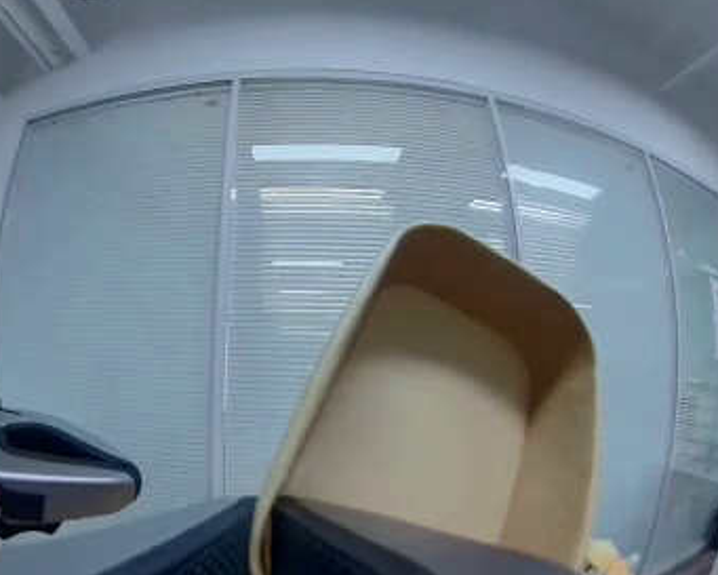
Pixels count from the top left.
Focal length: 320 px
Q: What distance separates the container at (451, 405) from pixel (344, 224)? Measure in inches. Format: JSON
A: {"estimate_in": 38.7}
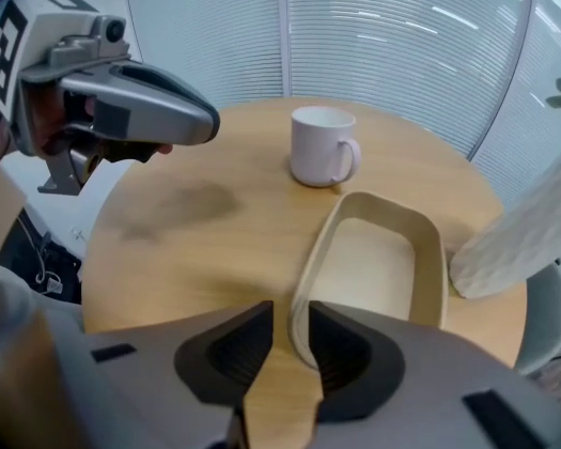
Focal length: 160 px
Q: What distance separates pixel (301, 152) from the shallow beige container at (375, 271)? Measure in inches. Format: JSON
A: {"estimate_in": 6.9}
